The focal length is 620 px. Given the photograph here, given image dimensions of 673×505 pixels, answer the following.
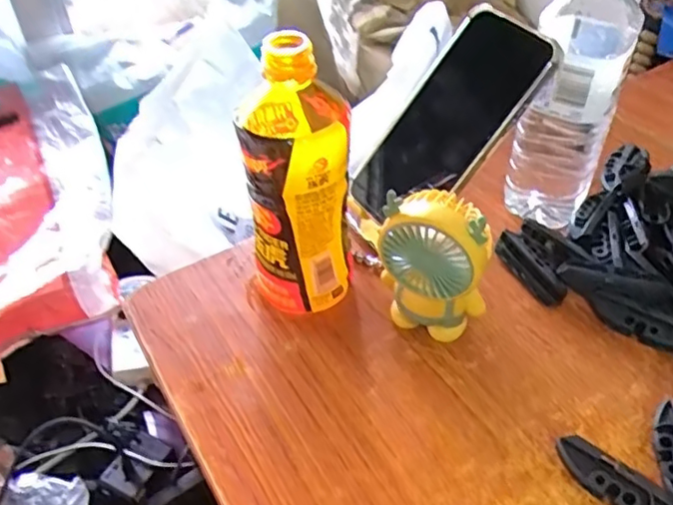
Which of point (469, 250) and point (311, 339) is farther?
point (311, 339)

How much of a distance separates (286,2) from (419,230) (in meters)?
0.99

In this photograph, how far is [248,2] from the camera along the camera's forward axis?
114.4 cm

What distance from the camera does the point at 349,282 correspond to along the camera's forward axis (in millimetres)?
455

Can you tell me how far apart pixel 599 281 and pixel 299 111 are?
236 mm

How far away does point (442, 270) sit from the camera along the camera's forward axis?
0.38 metres

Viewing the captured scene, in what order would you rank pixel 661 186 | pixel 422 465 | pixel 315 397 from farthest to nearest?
1. pixel 661 186
2. pixel 315 397
3. pixel 422 465

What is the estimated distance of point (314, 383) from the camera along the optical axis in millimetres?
409

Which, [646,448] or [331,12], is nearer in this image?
[646,448]

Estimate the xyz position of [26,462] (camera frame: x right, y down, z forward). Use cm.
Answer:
(-35.8, 24.3, 71.4)

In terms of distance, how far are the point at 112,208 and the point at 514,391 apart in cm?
59.9

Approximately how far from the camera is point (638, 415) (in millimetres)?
385

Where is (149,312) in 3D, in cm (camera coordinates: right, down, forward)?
(-13.6, 4.4, 44.9)

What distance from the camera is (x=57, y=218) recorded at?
2.697ft

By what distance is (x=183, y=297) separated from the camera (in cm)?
46.6

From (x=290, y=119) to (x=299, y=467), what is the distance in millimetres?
225

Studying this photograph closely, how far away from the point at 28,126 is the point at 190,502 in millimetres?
638

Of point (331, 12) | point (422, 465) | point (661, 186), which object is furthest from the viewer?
point (331, 12)

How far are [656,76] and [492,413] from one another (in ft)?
1.65

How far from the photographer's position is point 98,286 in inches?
29.73

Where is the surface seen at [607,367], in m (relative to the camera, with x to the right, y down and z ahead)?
(0.179, 0.076, 0.409)

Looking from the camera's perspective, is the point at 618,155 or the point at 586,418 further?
the point at 618,155

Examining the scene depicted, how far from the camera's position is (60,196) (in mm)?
848
